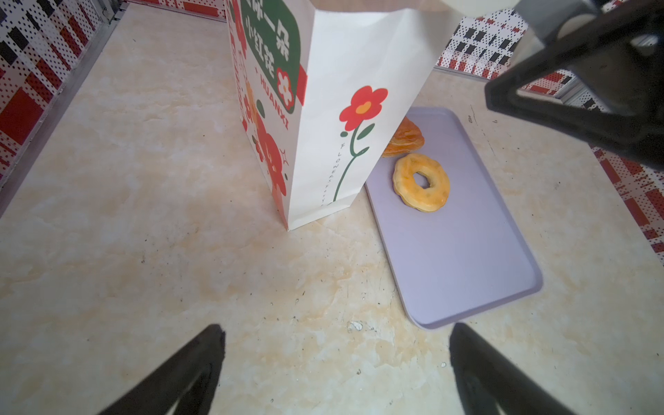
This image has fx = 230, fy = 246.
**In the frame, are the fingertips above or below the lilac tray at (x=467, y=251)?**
The fingertips appear below the lilac tray at (x=467, y=251) in the frame.

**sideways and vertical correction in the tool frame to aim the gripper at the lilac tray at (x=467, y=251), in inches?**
Go 8.6 inches to the right and 5.9 inches down.

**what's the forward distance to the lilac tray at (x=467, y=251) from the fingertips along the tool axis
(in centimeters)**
Something like 24.9 centimeters.

